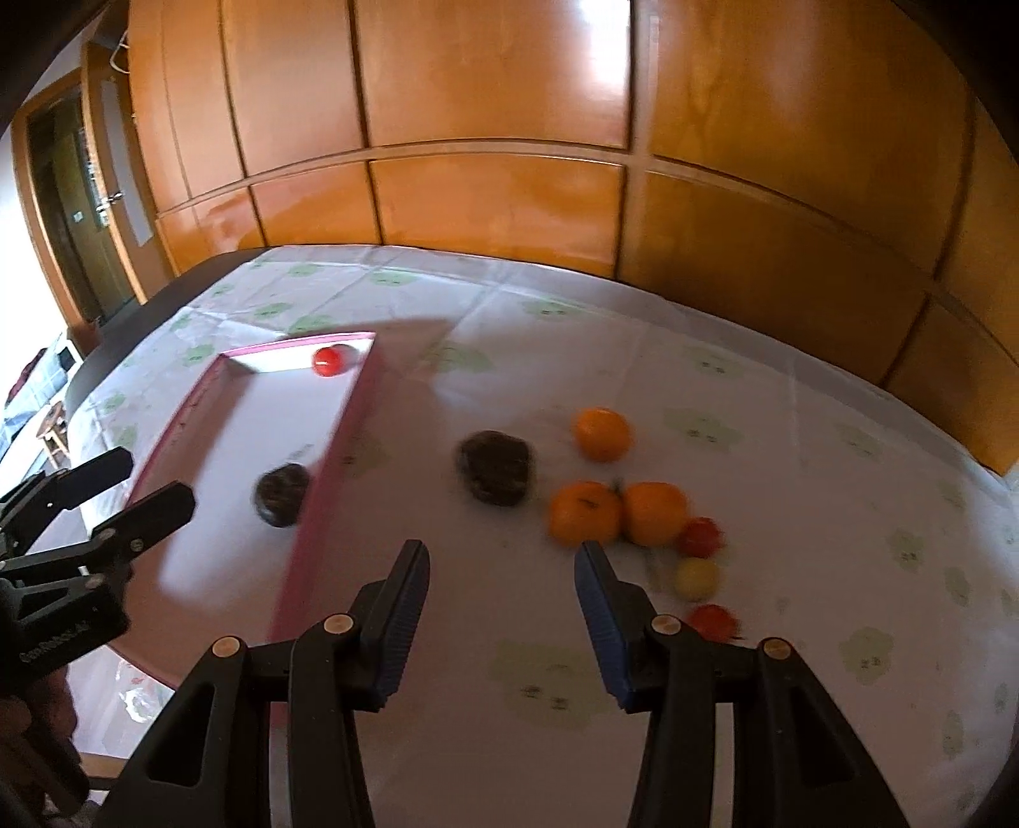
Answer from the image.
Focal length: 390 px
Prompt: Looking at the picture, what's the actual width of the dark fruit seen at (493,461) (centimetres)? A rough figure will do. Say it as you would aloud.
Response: Four centimetres

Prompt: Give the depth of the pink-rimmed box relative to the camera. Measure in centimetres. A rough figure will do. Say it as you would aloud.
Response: Twenty centimetres

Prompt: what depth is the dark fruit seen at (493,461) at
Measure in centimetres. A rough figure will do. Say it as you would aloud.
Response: Twenty-two centimetres

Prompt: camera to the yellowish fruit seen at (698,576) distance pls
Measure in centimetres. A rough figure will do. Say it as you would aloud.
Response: Eighteen centimetres

